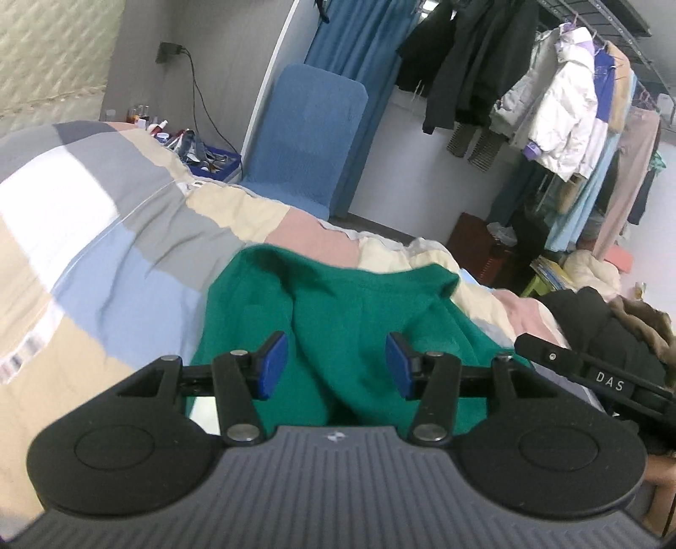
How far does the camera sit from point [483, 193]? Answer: 2.16 metres.
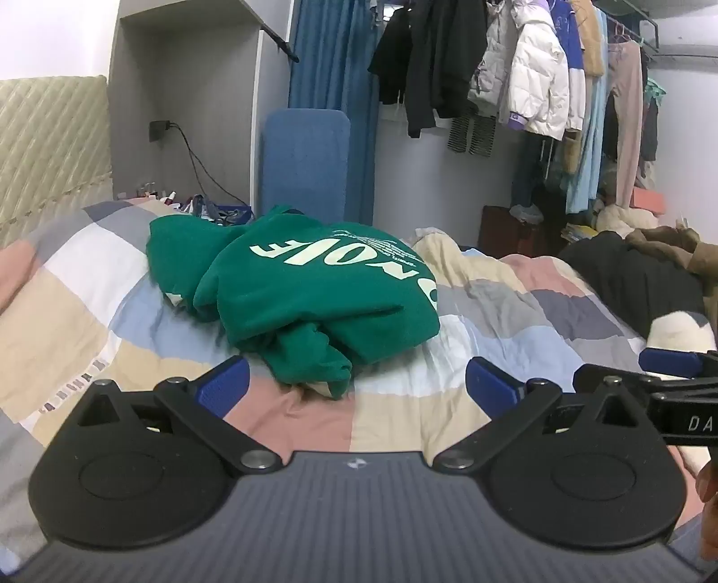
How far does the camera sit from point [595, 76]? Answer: 1.05 metres.
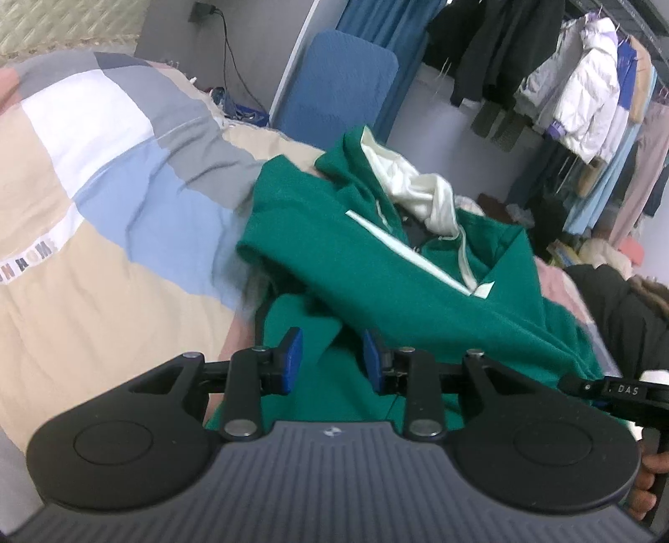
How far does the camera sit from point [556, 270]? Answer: 0.71 metres.
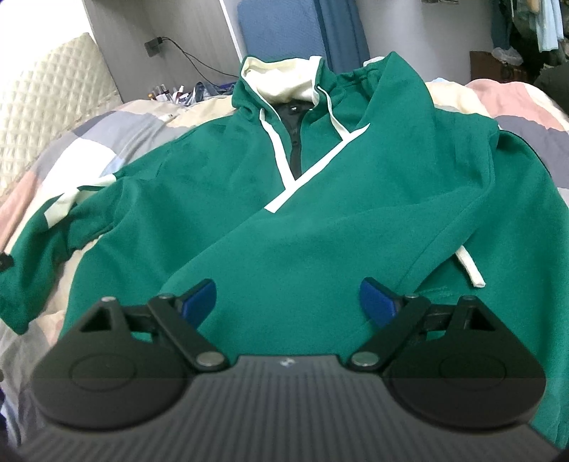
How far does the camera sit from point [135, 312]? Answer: 0.08 metres.
